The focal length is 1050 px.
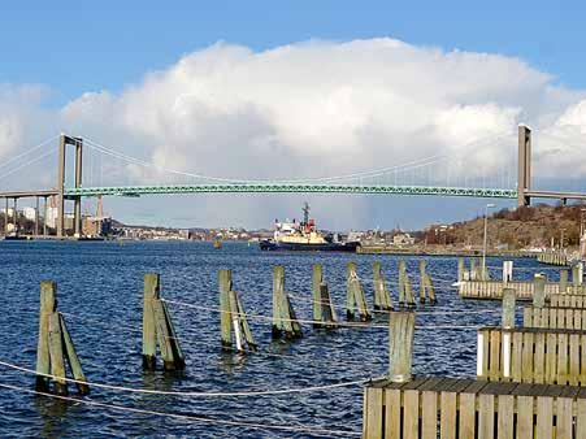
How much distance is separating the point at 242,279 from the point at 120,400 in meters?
43.1

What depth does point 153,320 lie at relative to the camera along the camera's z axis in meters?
19.5

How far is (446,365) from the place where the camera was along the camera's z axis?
22.3 meters

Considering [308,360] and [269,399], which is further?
[308,360]

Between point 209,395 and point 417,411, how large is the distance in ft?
27.8

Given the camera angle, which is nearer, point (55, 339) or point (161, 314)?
point (55, 339)

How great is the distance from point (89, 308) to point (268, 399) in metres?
20.9

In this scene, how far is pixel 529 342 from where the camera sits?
493 inches

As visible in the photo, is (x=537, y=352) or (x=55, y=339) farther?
(x=55, y=339)

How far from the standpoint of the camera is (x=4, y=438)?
1487 cm

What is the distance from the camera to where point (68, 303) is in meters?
40.4

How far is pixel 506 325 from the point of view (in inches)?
558

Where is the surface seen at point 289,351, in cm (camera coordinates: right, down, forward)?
(-9, 313, 2484)

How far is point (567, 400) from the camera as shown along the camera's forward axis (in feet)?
29.2

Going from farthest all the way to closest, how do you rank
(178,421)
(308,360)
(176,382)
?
(308,360) > (176,382) > (178,421)

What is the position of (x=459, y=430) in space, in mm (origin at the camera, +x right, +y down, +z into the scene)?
(1446, 1836, 9127)

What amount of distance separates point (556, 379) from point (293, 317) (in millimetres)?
15399

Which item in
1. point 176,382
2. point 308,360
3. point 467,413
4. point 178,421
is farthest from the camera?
point 308,360

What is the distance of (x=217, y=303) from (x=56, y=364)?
80.9ft

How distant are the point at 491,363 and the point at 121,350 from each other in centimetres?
1330

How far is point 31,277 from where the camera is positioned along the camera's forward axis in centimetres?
6071

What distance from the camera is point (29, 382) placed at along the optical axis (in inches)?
759

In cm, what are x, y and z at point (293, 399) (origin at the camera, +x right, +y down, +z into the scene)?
(0, 307, 1788)
